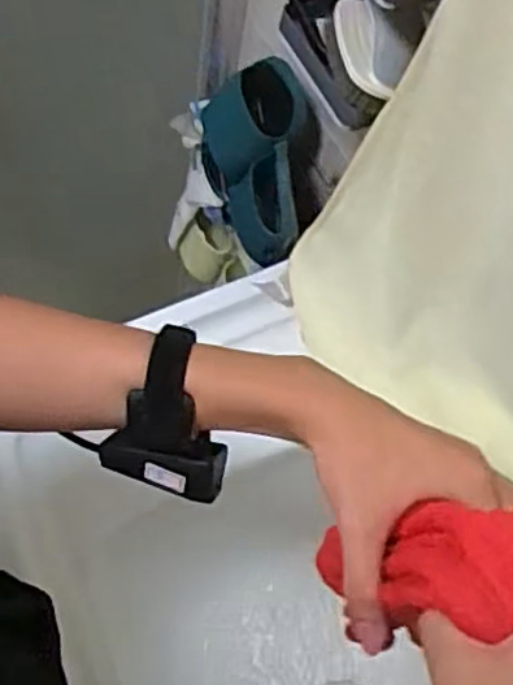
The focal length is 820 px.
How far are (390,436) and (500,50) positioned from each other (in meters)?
0.275

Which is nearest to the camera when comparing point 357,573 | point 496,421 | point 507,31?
point 357,573

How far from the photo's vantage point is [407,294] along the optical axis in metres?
0.747

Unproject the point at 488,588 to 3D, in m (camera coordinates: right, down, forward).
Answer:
(0.092, 0.098, 0.343)

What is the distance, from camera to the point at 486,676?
318mm

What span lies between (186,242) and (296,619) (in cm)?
54.1

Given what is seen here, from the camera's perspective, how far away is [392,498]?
41.3 cm

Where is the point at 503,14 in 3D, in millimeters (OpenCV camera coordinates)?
(153, -205, 522)

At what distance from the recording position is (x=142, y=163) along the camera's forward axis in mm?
1215

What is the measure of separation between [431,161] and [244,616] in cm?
47.5

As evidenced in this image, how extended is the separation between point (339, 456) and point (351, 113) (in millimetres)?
358

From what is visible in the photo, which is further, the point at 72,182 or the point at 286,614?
the point at 72,182

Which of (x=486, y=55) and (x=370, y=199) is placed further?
(x=370, y=199)

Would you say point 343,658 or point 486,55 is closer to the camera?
point 486,55

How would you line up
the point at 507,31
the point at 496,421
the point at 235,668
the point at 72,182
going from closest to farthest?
the point at 507,31 → the point at 496,421 → the point at 235,668 → the point at 72,182

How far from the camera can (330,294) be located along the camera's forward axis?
0.808 meters

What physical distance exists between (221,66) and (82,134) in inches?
11.04

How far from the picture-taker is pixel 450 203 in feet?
2.170

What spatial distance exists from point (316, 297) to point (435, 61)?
285mm

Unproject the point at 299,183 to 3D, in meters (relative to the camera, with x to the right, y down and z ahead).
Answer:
(0.049, -0.183, 0.951)

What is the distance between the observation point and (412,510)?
16.12 inches

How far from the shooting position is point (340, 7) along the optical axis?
0.697m

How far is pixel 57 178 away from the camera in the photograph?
1.260 metres
